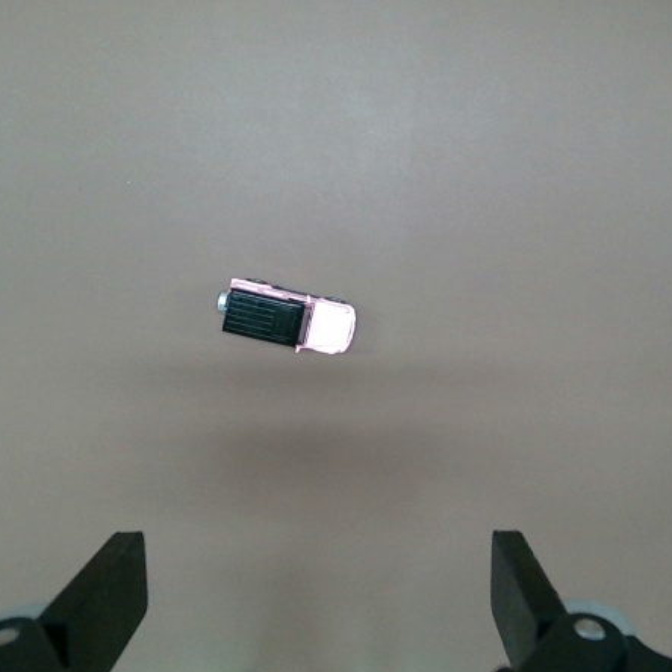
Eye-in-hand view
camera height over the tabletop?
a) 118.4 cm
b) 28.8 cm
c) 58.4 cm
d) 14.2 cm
c) 58.4 cm
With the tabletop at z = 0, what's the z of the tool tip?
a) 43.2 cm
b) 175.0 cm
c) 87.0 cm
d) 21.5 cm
a) 43.2 cm
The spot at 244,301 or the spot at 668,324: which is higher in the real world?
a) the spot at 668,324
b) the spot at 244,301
b) the spot at 244,301
